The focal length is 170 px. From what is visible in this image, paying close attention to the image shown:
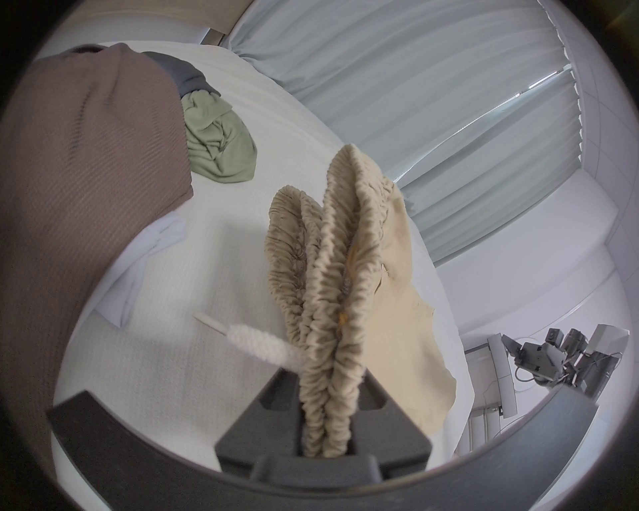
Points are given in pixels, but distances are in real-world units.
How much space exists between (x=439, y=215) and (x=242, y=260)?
1.792 metres

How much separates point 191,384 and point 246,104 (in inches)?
17.57

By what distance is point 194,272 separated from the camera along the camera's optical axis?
0.342ft

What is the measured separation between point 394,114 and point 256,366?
1.287 meters

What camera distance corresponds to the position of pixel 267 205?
7.37 inches

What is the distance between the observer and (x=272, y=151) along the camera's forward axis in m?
0.252

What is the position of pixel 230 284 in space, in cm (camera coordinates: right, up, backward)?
(-6.7, -2.2, -12.1)

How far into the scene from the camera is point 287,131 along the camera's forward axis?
344 millimetres

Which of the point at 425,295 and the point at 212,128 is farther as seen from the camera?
the point at 425,295

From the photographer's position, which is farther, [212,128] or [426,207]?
[426,207]

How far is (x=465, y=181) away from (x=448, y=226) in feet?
1.641

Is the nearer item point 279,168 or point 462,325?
point 279,168

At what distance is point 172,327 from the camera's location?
7.9cm

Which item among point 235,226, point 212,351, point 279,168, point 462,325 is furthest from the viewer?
point 462,325

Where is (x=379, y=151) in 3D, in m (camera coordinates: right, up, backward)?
(0.407, 0.710, -1.029)

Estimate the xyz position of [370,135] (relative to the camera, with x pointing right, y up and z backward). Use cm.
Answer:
(33.0, 77.6, -95.0)

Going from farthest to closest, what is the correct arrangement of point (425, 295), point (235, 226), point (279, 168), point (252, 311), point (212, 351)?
point (425, 295) > point (279, 168) > point (235, 226) > point (252, 311) > point (212, 351)

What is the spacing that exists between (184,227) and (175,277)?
0.039 m

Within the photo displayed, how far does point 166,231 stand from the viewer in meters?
0.094

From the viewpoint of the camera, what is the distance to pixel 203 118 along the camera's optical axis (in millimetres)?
123

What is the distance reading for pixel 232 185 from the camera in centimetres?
16.4

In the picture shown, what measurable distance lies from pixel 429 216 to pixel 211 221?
1.753 meters

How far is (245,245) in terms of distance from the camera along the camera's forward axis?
146 mm
